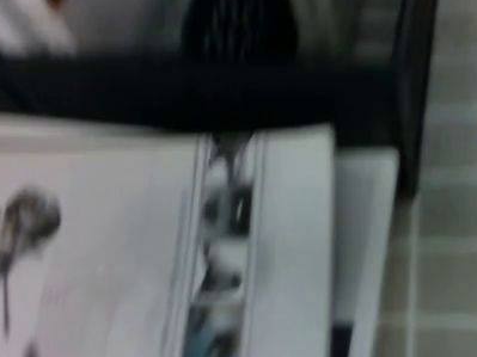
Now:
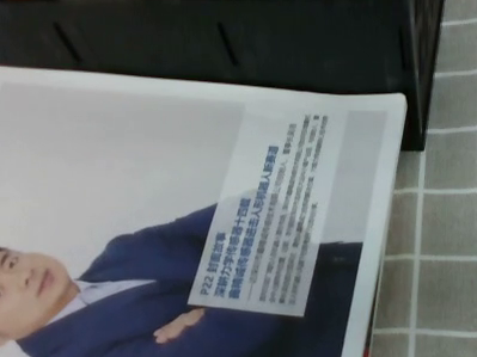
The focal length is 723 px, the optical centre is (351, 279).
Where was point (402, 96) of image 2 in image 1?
[396, 147]
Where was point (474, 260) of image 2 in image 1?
[473, 326]
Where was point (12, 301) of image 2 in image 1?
out of view
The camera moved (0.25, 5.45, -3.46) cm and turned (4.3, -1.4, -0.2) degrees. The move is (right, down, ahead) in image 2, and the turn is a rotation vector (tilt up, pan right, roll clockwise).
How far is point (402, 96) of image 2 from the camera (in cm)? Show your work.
In image 1: (396, 147)
Lens distortion: small
Corrected for the turn = (396, 147) rotated by (-4.3, 1.4, 0.2) degrees = (414, 202)
Parallax in y = 202 − 96 = 106 px
Pixels from centre = 202 − 279 = -77 px
Depth = (focal length × move down − pixels from centre × move ahead) / parallax = (723 × 5.45 − (-77) × (-3.46)) / 106 = (3940.35 − 266.42) / 106 = 3673.93 / 106 = 34.7 cm
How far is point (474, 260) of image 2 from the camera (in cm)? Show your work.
In image 1: (473, 326)
Lens distortion: small
Corrected for the turn = (473, 326) rotated by (-4.3, 1.4, 0.2) degrees = (492, 382)
Parallax in y = 382 − 260 = 122 px
Pixels from centre = 382 − 279 = 103 px
Depth = (focal length × move down − pixels from centre × move ahead) / parallax = (723 × 5.45 − 103 × (-3.46)) / 122 = (3940.35 − (-356.38)) / 122 = 4296.73 / 122 = 35.2 cm
